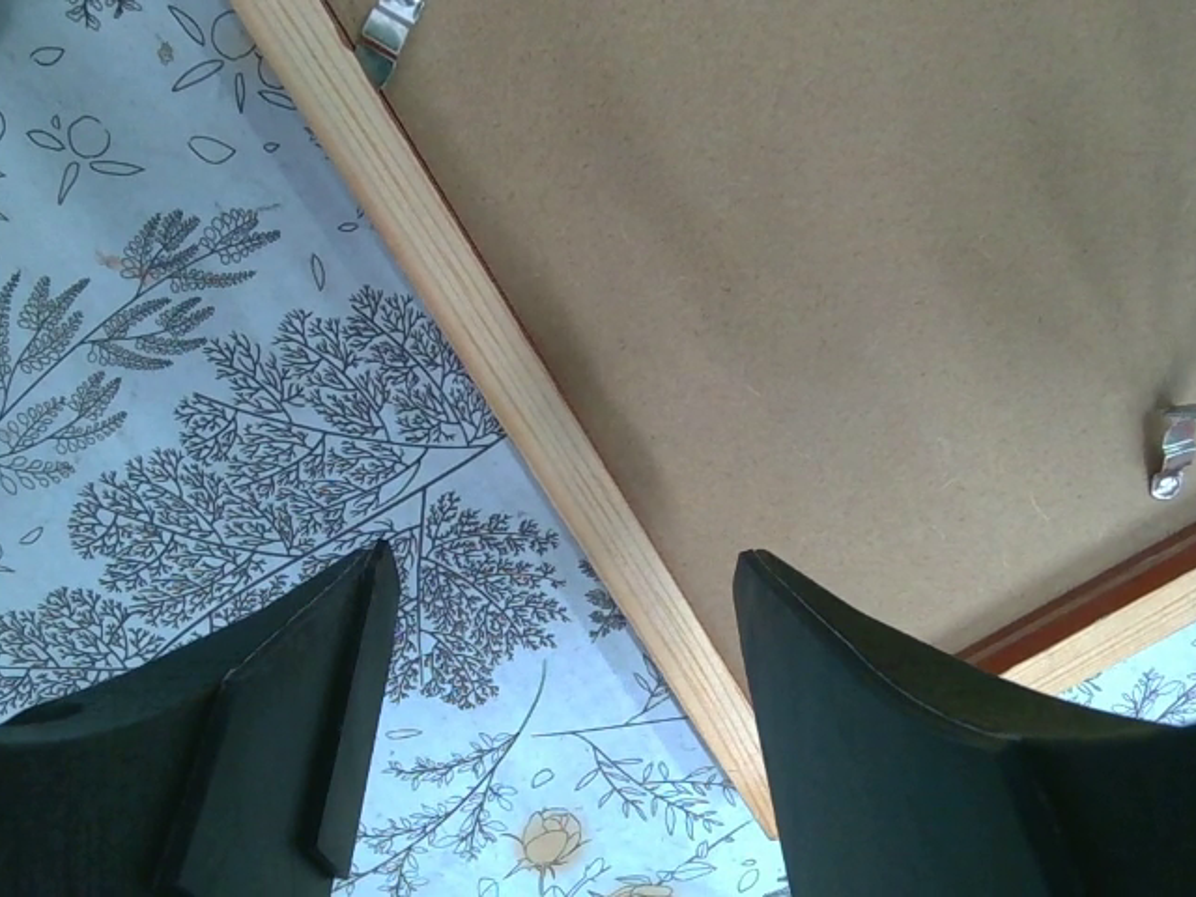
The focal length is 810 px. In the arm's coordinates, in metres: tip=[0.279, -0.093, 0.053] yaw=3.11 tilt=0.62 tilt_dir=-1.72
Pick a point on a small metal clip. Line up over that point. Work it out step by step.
Small metal clip: pixel (378, 60)
Spot straight below the gripper: (556, 508)
Offset right in the picture ≈ -0.035 m
Offset up in the picture ≈ 0.091 m
Picture right, in the arm's axes = (cos(yaw), sin(yaw)) = (cos(3.11), sin(3.11)) = (-1.000, 0.032)
Picture up, in the arm's axes = (-sin(yaw), cos(yaw)) = (-0.032, -1.000)
Move = offset right · picture right + offset up · picture up = -0.035 · (-1.000, 0.032) + 0.091 · (-0.032, -1.000) = (0.032, -0.092) m
Target = tip + move = (0.279, -0.093) + (0.032, -0.092) = (0.311, -0.185) m
Length of the move = √(0.032² + (-0.092)²) = 0.097 m
Lined up before the move (within 0.02 m)? 0.097 ≥ 0.02, so no
